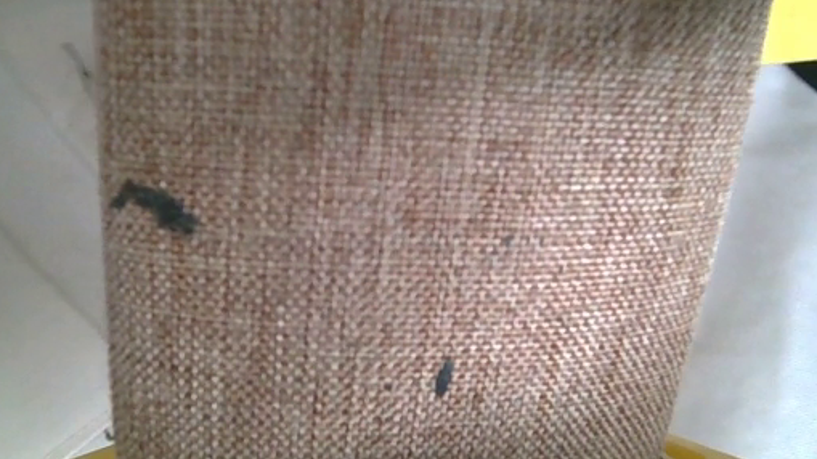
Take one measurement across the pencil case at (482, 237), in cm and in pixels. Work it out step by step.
Physical size ≈ 5.5 cm
Endpoints: (105, 237), (715, 237)
Size in pixels = 715 − 105 = 610 px
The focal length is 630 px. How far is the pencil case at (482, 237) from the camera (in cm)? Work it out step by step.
Distance from the camera = focal length × physical size ÷ size in pixels = 630 × 5.5 ÷ 610 = 5.7 cm
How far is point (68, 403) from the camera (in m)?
0.191
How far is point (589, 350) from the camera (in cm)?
5.9
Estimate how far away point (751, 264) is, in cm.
29.2
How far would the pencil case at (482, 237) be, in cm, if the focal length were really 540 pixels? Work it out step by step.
Distance from the camera = focal length × physical size ÷ size in pixels = 540 × 5.5 ÷ 610 = 4.9 cm
